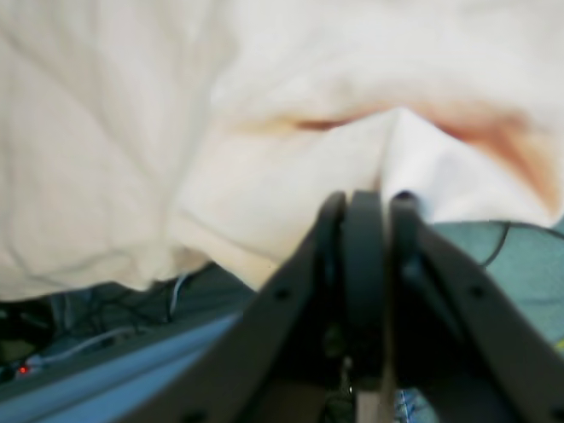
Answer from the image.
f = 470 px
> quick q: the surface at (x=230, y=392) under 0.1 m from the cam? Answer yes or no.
yes
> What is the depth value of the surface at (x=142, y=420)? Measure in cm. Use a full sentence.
In camera coordinates, the surface at (x=142, y=420) has a depth of 6.2 cm.
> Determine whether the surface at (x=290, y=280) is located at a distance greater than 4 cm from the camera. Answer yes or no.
yes
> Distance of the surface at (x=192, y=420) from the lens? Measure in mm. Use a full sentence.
Looking through the camera, the surface at (x=192, y=420) is about 61 mm away.
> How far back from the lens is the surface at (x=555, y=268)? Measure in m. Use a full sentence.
The range from the camera to the surface at (x=555, y=268) is 0.776 m.
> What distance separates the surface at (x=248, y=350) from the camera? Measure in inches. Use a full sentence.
Measured from the camera, the surface at (x=248, y=350) is 2.8 in away.
